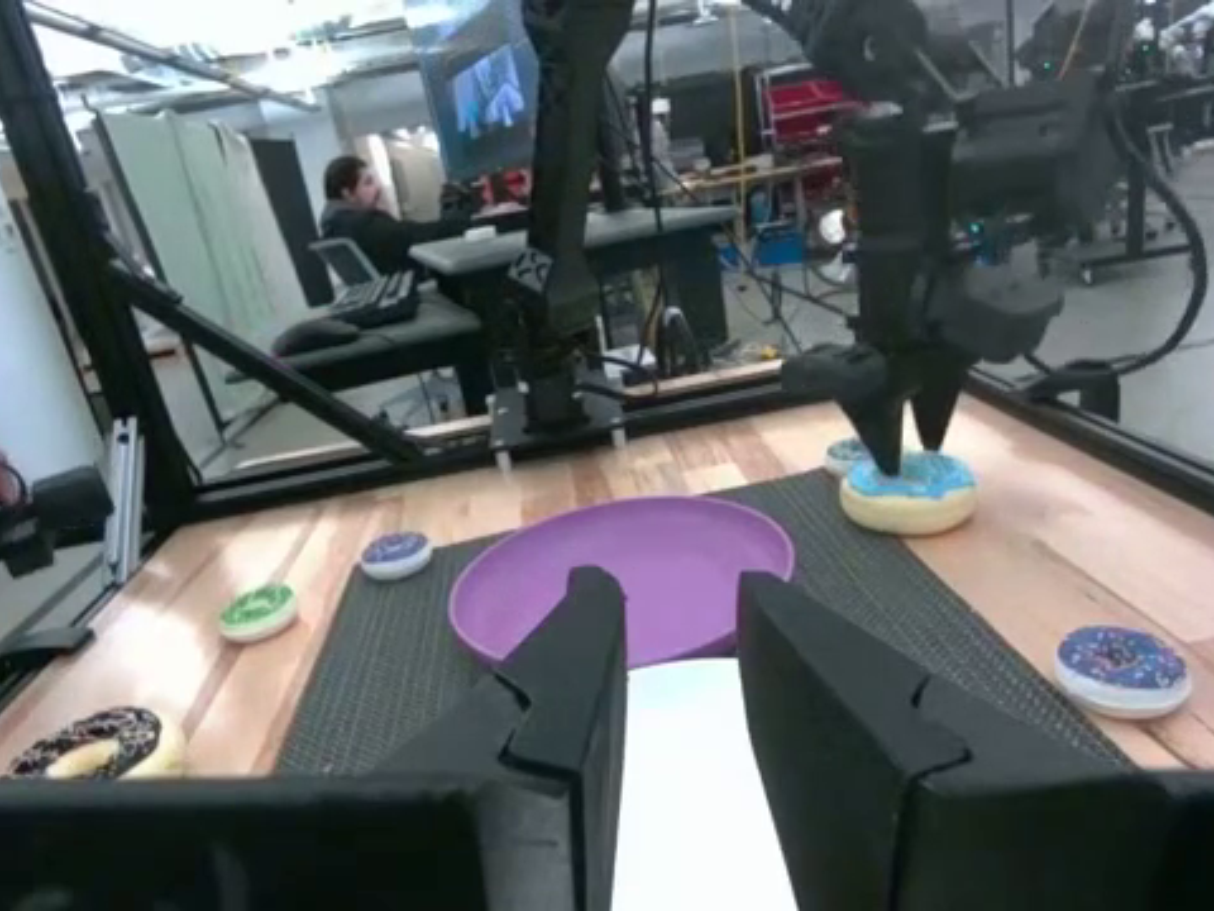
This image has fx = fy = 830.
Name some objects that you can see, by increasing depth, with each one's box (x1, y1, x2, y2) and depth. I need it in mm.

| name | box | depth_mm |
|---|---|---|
| purple frosted donut | [1055, 625, 1191, 719] | 344 |
| dark gray placemat | [278, 471, 1131, 774] | 471 |
| purple plate | [450, 496, 794, 668] | 508 |
| purple frosted donut | [359, 531, 432, 582] | 577 |

